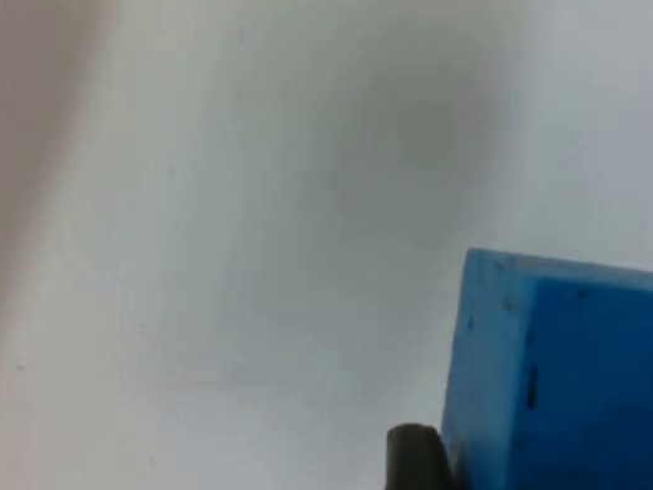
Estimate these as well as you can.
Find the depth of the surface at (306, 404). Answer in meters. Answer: Approximately 0.257 m
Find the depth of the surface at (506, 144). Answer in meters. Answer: Approximately 0.268 m
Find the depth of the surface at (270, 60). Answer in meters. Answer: Approximately 0.269 m
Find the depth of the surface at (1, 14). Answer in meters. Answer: Approximately 0.269 m
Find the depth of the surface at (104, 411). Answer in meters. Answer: Approximately 0.256 m
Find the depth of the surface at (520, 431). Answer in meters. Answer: Approximately 0.078 m
